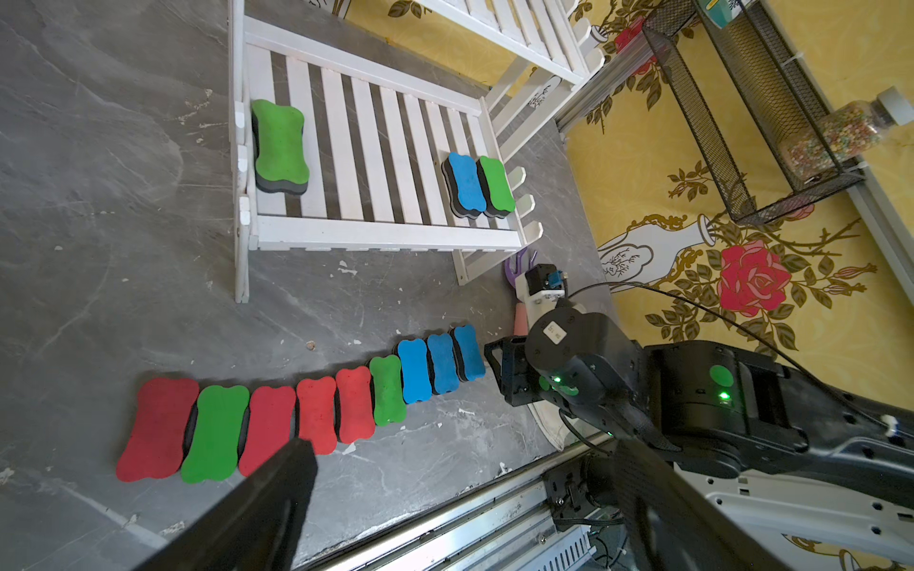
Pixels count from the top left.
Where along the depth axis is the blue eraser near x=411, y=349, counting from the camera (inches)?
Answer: 15.8 inches
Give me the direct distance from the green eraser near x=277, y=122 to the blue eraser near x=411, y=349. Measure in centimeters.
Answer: 26.4 centimeters
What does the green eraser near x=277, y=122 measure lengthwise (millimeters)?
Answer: 70 millimeters
